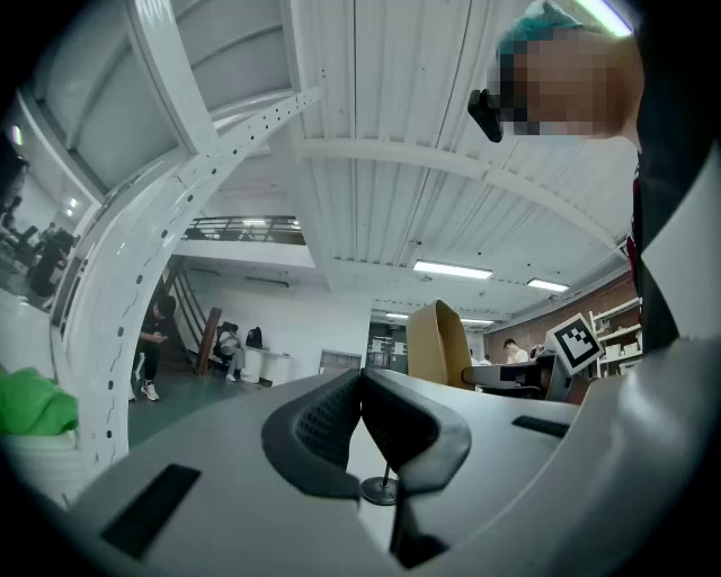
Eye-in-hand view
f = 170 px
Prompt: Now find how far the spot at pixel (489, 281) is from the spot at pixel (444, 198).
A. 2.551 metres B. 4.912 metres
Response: A

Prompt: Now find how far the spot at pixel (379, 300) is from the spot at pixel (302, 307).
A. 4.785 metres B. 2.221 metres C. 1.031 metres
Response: B

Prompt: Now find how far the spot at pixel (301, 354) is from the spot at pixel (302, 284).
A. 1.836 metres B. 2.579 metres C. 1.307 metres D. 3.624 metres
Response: A

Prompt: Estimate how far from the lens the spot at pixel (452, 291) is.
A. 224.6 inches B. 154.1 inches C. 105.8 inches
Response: B

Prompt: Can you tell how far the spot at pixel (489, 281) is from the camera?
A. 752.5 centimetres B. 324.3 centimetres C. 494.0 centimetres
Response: B

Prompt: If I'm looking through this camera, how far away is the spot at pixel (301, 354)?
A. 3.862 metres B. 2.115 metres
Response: A

